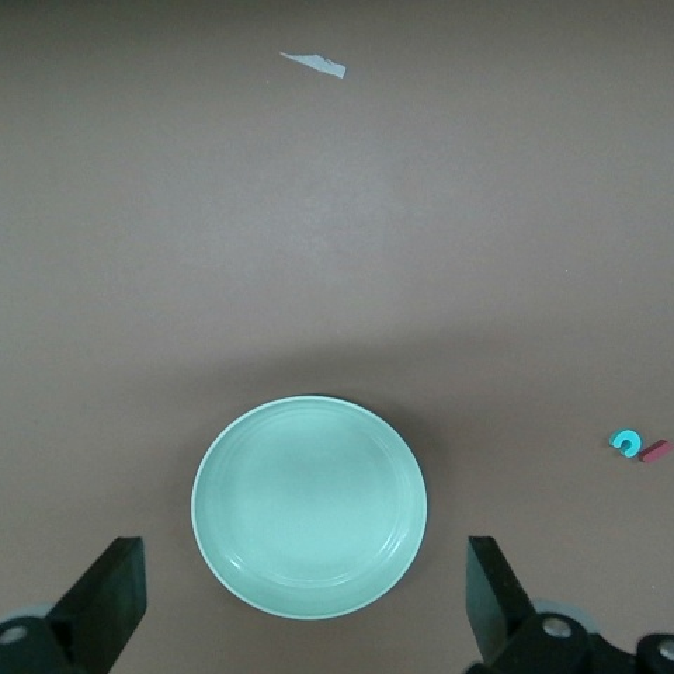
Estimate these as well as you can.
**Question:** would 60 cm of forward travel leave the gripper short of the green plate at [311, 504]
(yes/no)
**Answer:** No.

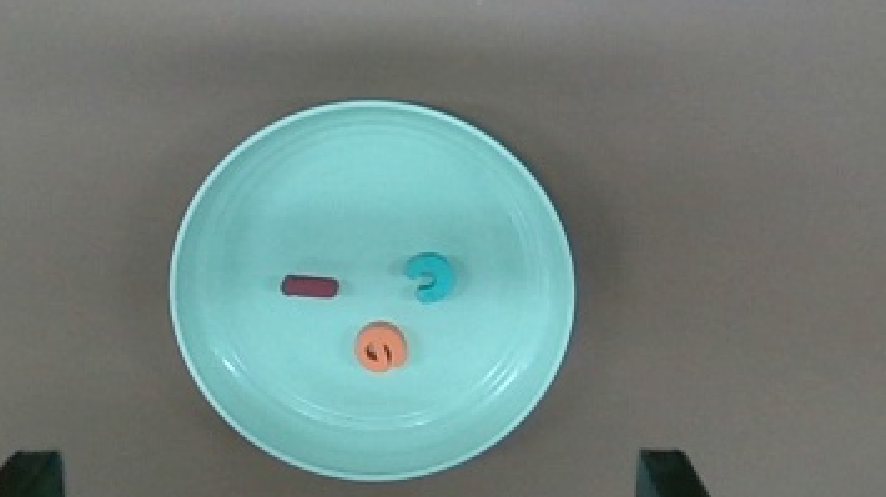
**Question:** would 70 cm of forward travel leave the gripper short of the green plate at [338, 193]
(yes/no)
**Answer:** No.

